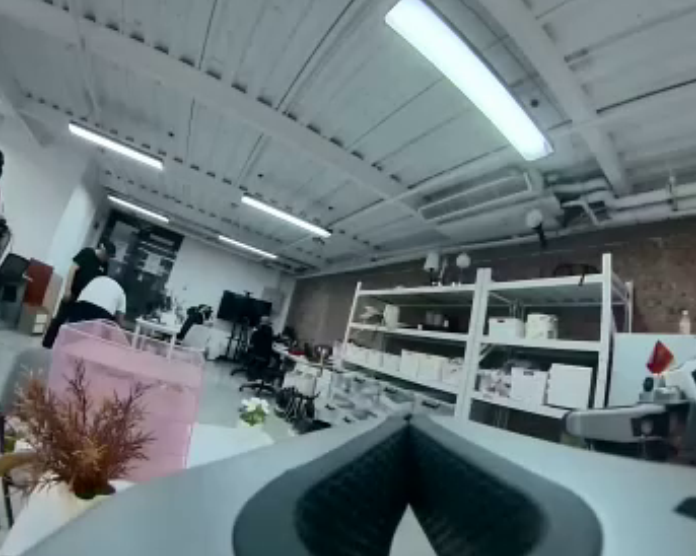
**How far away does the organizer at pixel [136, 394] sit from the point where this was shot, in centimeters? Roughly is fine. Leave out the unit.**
58

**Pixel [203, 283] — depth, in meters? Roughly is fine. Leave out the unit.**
5.85

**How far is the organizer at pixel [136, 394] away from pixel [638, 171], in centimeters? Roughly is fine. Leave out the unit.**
314

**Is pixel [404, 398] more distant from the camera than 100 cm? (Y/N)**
Y

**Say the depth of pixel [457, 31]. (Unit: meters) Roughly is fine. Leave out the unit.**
1.05

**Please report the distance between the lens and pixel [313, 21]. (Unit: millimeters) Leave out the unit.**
1551

